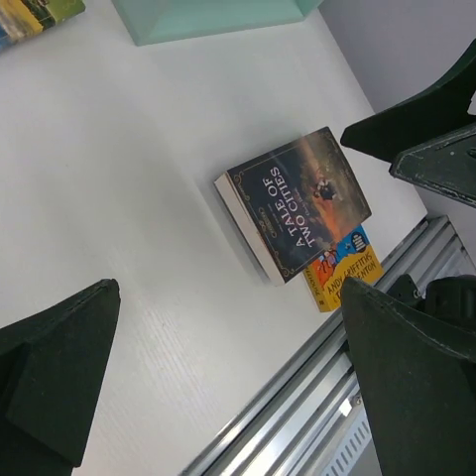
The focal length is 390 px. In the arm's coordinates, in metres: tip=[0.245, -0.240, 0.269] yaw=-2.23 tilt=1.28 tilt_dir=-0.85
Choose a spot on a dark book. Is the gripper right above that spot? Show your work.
Dark book: pixel (295, 200)
Spot straight below the gripper: (83, 341)
Error right in the picture ≈ 0.225 m
Error up in the picture ≈ 0.180 m
Picture right, in the arm's axes = (cos(yaw), sin(yaw)) = (cos(-2.23), sin(-2.23)) = (-0.612, -0.790)
Picture up, in the arm's axes = (-sin(yaw), cos(yaw)) = (0.790, -0.612)
Move = error right * picture right + error up * picture up = 0.225 * (-0.612, -0.790) + 0.180 * (0.790, -0.612) = (0.005, -0.288) m
Target = tip + move = (0.245, -0.240) + (0.005, -0.288) = (0.250, -0.528) m
Distance to move = sqrt(0.005^2 + (-0.288)^2) = 0.288 m
Lined up (within 0.02 m)? 0.288 >= 0.02, so no
